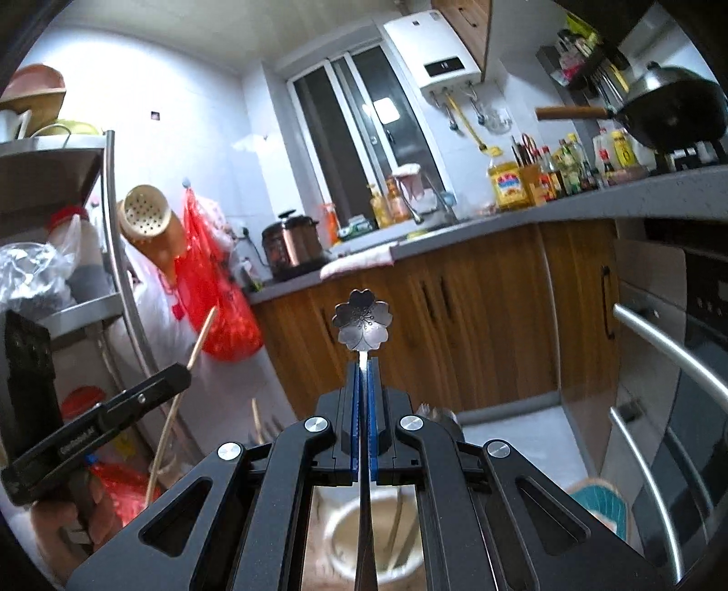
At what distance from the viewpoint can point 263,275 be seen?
4.348 ft

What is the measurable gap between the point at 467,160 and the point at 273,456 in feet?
5.002

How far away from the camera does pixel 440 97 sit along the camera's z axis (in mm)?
1175

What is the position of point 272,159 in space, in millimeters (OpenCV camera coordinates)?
(-546, -837, 1451)

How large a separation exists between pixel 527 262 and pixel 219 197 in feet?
4.369

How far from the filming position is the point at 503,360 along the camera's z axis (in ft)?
3.011

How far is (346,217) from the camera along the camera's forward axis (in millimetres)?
1685

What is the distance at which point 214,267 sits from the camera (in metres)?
0.900

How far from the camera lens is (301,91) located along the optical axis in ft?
5.104

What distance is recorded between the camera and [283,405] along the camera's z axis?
1.237 metres

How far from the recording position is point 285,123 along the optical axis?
1.467 meters

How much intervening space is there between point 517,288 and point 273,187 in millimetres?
1378

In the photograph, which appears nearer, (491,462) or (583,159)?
(491,462)

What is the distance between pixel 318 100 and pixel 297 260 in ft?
4.080

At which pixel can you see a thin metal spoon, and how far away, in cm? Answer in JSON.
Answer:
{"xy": [363, 325], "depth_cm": 13.1}

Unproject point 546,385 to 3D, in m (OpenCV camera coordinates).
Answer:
(0.704, 0.328, 0.889)

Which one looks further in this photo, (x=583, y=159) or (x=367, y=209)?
(x=367, y=209)

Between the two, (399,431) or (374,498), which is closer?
(399,431)
